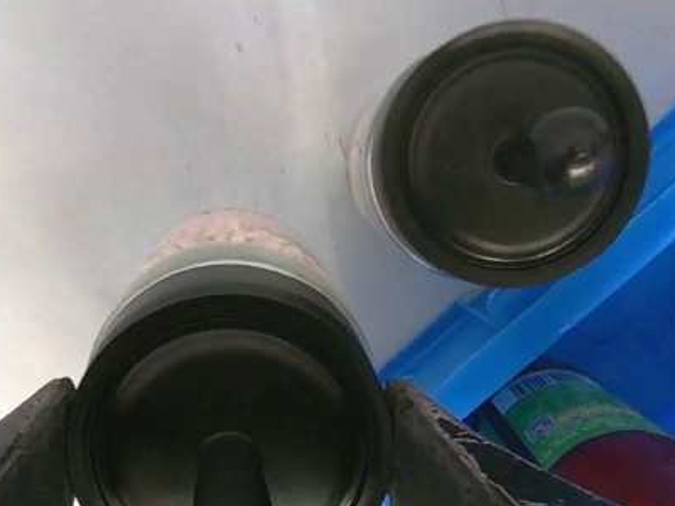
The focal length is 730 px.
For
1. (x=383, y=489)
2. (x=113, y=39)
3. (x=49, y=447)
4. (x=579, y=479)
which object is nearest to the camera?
(x=49, y=447)

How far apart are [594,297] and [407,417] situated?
0.10 m

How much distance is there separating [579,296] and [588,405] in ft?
0.15

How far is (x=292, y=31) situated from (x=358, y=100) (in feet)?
0.12

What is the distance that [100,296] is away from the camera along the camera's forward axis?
28.3cm

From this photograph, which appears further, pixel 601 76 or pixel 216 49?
pixel 216 49

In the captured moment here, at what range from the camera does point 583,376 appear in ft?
0.89

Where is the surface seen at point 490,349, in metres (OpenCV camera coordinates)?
(0.042, 0.027, 0.208)

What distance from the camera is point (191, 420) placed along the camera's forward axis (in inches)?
5.03

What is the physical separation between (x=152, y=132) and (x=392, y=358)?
0.423ft

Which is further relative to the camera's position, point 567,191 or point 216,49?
point 216,49

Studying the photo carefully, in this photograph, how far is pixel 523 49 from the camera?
0.17m

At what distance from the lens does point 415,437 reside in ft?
0.38

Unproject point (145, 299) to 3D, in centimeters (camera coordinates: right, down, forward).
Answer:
(-3.7, 0.9, 13.5)

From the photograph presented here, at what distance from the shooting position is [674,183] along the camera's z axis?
0.21m

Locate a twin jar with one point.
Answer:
(510, 149)

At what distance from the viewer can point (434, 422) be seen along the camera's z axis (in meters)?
0.12

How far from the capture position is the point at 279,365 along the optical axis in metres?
0.13
